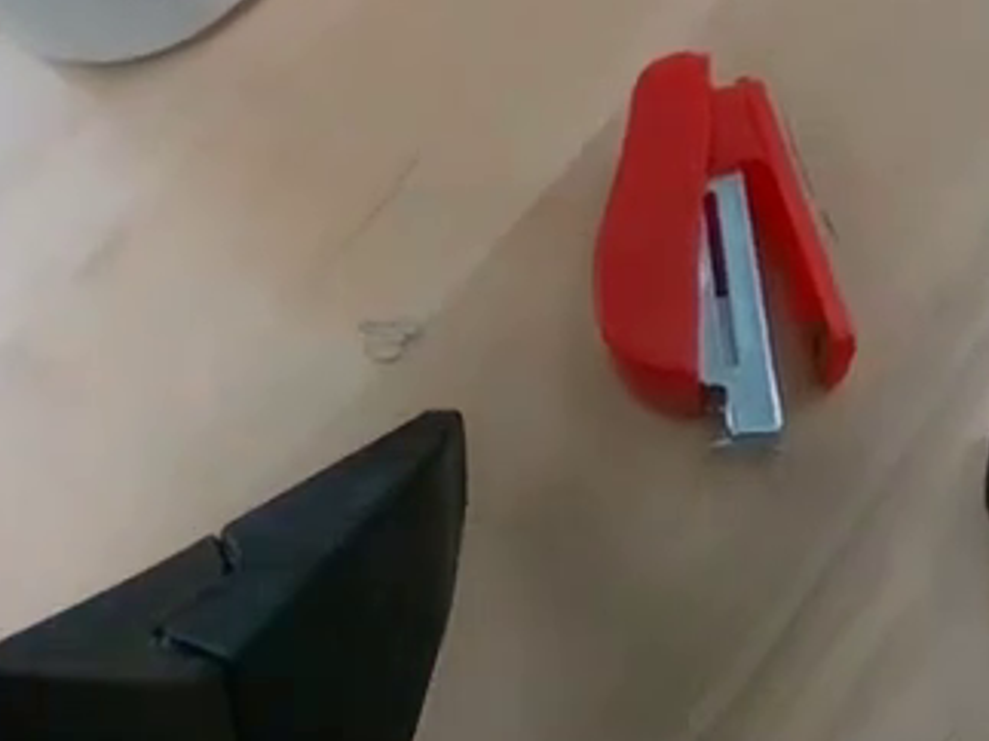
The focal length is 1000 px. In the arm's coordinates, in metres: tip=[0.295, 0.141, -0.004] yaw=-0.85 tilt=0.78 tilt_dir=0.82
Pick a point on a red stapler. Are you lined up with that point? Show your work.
Red stapler: at (714, 283)
Spot straight below the gripper: (735, 478)
Error right in the picture ≈ -0.001 m
Error up in the picture ≈ 0.018 m
Picture right, in the arm's axes = (cos(yaw), sin(yaw)) = (cos(-0.85), sin(-0.85)) = (0.660, -0.751)
Picture up, in the arm's axes = (-sin(yaw), cos(yaw)) = (0.751, 0.660)
Move = error right * picture right + error up * picture up = -0.001 * (0.660, -0.751) + 0.018 * (0.751, 0.660) = (0.013, 0.013) m
Target = tip + move = (0.295, 0.141) + (0.013, 0.013) = (0.308, 0.154) m
Distance to move = sqrt(0.013^2 + 0.013^2) = 0.018 m
Lined up (within 0.02 m)? 0.018 < 0.02, so yes
